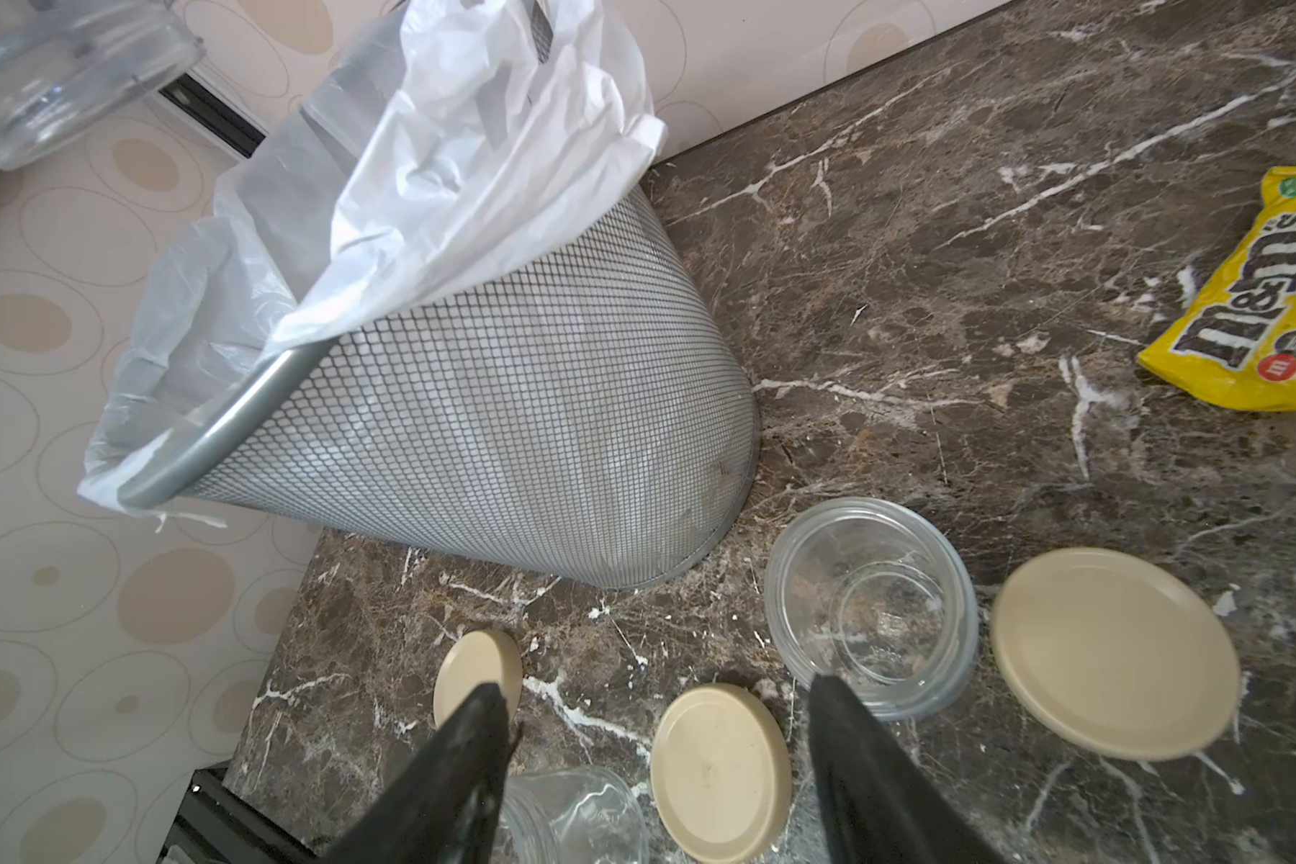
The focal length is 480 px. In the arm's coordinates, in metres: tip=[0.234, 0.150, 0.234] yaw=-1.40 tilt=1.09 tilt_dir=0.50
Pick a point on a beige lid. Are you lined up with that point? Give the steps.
Beige lid: pixel (1114, 652)
Where the gripper would land if lowered straight down: (881, 727)
Gap right in the image ≈ 0.105 m
Gap up in the image ≈ 0.026 m
Image right, in the arm's axes = (cos(yaw), sin(yaw)) = (cos(-1.40), sin(-1.40)) = (0.170, -0.985)
Image up, in the arm's axes = (-sin(yaw), cos(yaw)) = (0.985, 0.170)
Move = gap right × image right + gap up × image up = 0.105 × (0.170, -0.985) + 0.026 × (0.985, 0.170) = (0.043, -0.099) m
New position = tip + move = (0.234, 0.150) + (0.043, -0.099) = (0.277, 0.051) m
Length of the move = √(0.043² + (-0.099)²) = 0.108 m
Lined up (within 0.02 m)? 0.108 ≥ 0.02, so no
